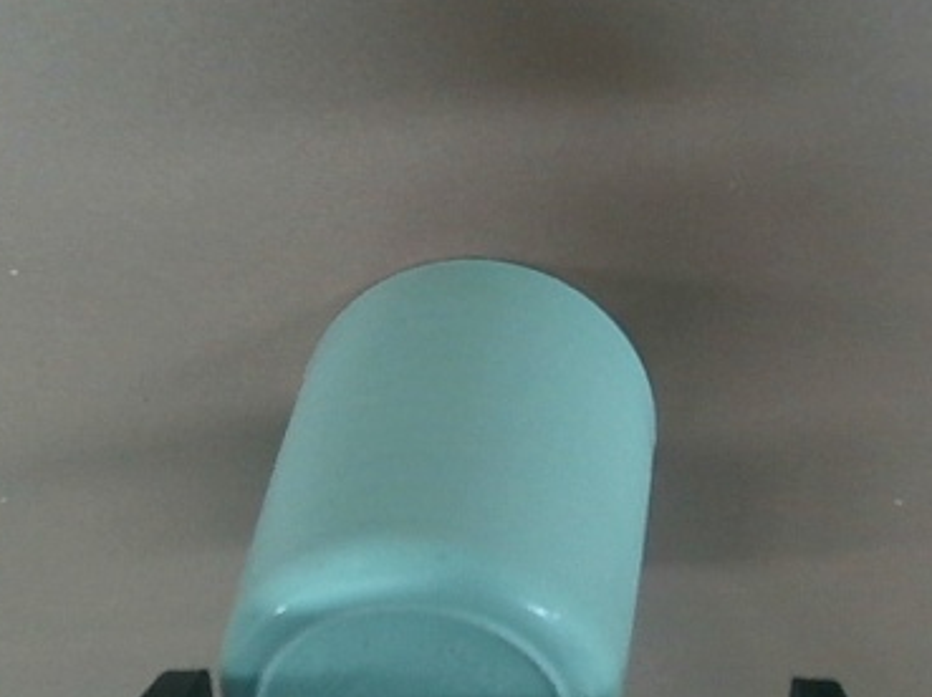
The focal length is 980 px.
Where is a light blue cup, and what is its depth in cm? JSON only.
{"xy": [425, 655], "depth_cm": 12.8}
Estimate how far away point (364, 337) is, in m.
0.178
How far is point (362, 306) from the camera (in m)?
0.190
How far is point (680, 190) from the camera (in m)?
0.186
